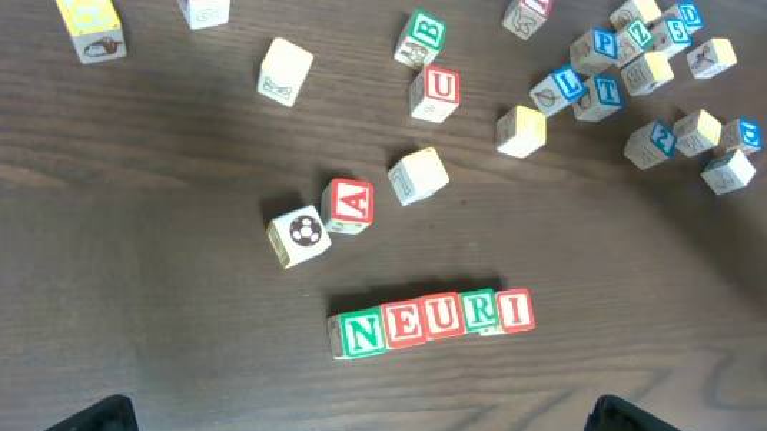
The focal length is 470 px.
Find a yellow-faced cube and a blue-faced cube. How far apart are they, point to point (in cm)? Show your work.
Yellow-faced cube: at (521, 123), depth ≈ 38.5 cm
Blue-faced cube: at (598, 105), depth ≈ 42.7 cm
Gap across the image ≈ 9.2 cm
Depth gap = 42.7 - 38.5 = 4.2 cm
Total distance = √(gap across the image² + depth gap²) = √(9.2² + 4.2²) = 10.1 cm
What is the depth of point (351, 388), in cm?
32.2
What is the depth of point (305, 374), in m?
0.31
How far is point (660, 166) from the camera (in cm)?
47.5
